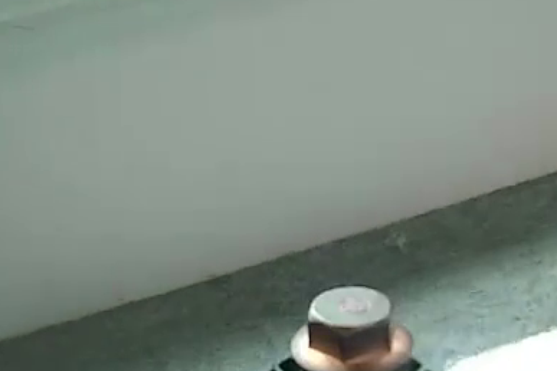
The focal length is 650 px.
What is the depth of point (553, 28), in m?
0.513
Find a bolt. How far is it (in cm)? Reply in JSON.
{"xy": [349, 318], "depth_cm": 10.7}
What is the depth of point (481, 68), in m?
0.514
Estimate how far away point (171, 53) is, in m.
0.444
